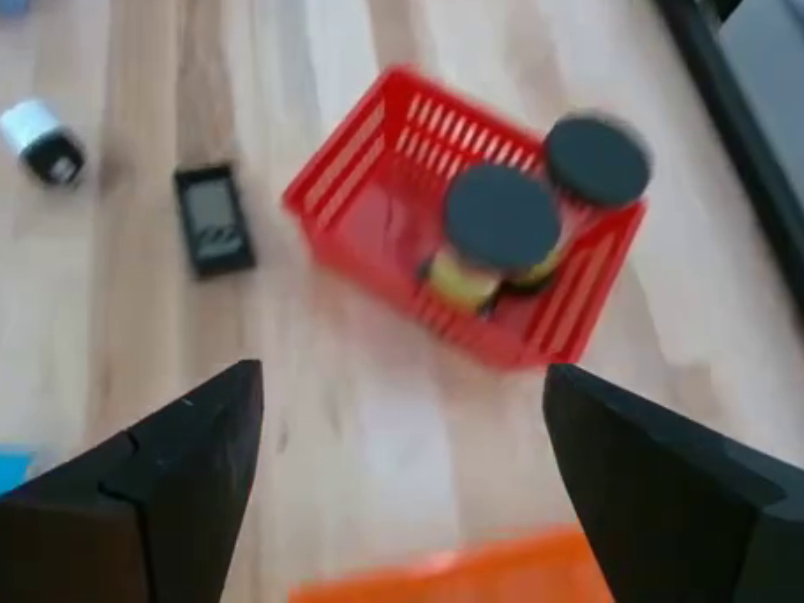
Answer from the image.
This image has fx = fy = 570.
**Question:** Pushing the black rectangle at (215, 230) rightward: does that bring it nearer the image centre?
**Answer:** yes

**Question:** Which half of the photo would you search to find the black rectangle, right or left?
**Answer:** left

